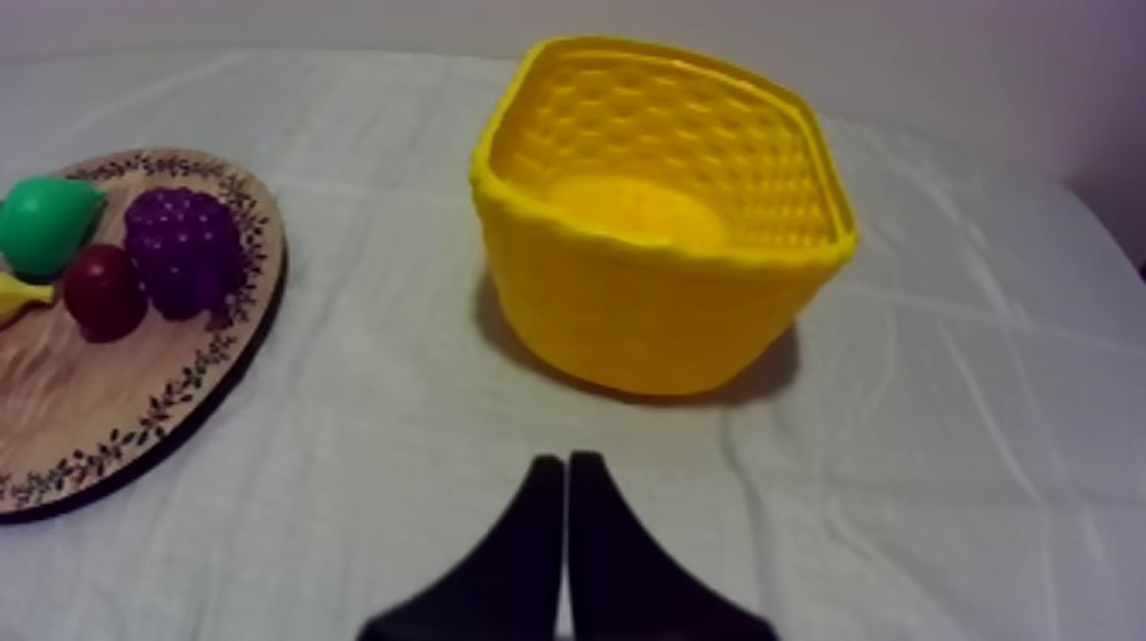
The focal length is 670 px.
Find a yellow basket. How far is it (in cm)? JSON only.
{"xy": [659, 195], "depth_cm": 46.6}
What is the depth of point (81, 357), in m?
0.29
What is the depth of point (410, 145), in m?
0.47
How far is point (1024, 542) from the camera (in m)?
0.30
